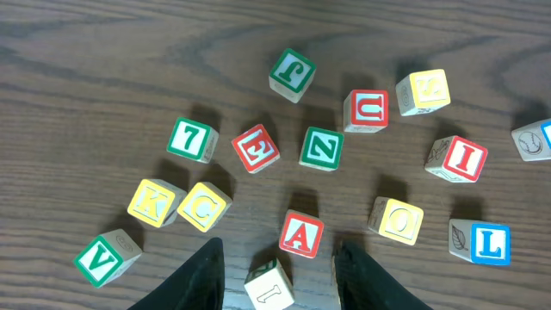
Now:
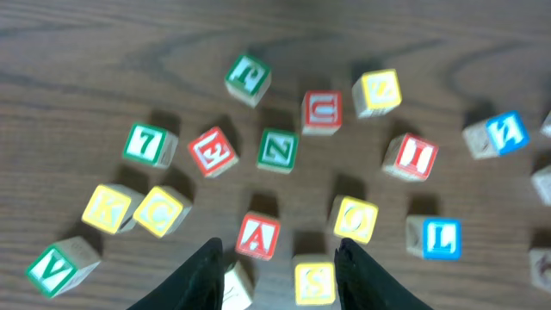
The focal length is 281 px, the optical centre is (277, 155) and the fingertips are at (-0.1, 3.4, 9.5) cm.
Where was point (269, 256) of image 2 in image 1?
[312, 254]
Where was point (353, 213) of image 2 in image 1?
[398, 214]
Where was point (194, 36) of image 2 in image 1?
[236, 31]
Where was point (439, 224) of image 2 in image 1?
[488, 229]
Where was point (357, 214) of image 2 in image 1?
[402, 216]
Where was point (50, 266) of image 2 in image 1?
[97, 257]
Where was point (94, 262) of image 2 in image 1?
[137, 254]
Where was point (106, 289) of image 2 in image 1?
[145, 281]
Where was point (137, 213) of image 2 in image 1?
[181, 208]
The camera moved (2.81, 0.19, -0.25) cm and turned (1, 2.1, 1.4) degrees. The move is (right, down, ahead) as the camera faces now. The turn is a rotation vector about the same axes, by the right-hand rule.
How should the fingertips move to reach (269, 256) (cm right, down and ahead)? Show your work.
Match in image 1: (312, 254)
Lens distortion: small
Corrected for the turn = (312, 254) rotated by (-1, -2.1, -1.4) degrees = (304, 258)
Disparity in x = 304 - 269 = 35 px
Pixels from centre = 304 - 277 = 27 px
Depth = (focal length * move right - pixels from centre * move ahead) / disparity = (281 * 2.81 - 27 * (-0.25)) / 35 = (789.61 - (-6.75)) / 35 = 796.36 / 35 = 22.8 cm
Right of the camera = (x - centre x) * depth / focal length = (269 - 277) * 22.8 / 281 = -0.6 cm
Down from the camera = (y - centre y) * depth / focal length = (256 - 155) * 22.8 / 281 = 8.2 cm
From the fingertips = (right, down, depth) - fingertips = (-0.6, 8.2, 22.8) - (-0.1, 3.4, 9.5) = (-0.5, 4.8, 13.3) cm
Is that point where the fingertips would close? no
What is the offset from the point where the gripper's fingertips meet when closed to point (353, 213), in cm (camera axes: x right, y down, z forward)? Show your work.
Match in image 1: (398, 214)
Lens distortion: small
Corrected for the turn = (398, 214) rotated by (-1, -2.1, -1.4) degrees = (388, 215)
Disparity in x = 388 - 353 = 35 px
Pixels from centre = 388 - 277 = 111 px
Depth = (focal length * move right - pixels from centre * move ahead) / disparity = (281 * 2.81 - 111 * (-0.25)) / 35 = (789.61 - (-27.75)) / 35 = 817.36 / 35 = 23.4 cm
Right of the camera = (x - centre x) * depth / focal length = (353 - 277) * 23.4 / 281 = 6.3 cm
Down from the camera = (y - centre y) * depth / focal length = (213 - 155) * 23.4 / 281 = 4.8 cm
From the fingertips = (right, down, depth) - fingertips = (6.3, 4.8, 23.4) - (-0.1, 3.4, 9.5) = (6.4, 1.4, 13.9) cm
Is that point where the fingertips would close? no
